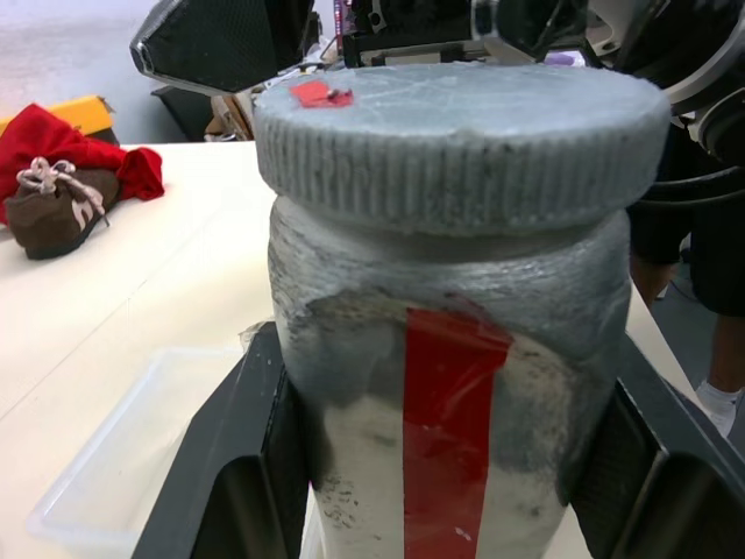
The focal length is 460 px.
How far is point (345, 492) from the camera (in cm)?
7.2
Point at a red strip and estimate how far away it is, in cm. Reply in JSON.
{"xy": [449, 430], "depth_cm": 6.0}
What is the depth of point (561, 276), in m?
0.06
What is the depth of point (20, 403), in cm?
31.7
